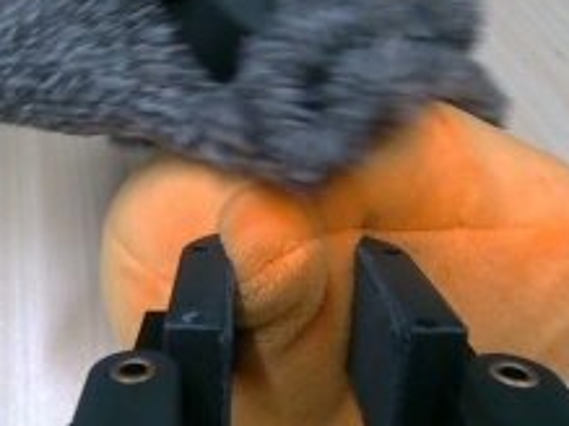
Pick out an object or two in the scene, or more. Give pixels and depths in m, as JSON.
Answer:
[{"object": "orange plush", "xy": [466, 250], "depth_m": 0.101}]

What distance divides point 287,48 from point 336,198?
29 mm

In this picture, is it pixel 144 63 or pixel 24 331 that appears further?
pixel 24 331

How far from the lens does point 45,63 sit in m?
0.121

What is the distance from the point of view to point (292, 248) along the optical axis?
0.088 meters

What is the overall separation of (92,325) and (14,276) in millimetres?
42

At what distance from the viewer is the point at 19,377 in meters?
0.197

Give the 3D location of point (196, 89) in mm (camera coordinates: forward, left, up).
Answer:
(108, 17, 24)

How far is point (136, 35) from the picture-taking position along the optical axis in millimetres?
115

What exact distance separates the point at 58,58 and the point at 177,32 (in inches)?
1.14

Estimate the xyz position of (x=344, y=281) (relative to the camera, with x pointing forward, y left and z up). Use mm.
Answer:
(95, -10, -11)

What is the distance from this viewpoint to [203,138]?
0.331 ft

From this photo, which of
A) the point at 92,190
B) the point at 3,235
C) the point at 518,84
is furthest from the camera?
the point at 518,84

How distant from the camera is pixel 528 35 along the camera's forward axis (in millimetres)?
371

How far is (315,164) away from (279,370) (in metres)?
0.036

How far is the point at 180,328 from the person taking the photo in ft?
0.222

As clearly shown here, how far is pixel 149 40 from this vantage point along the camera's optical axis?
0.372ft
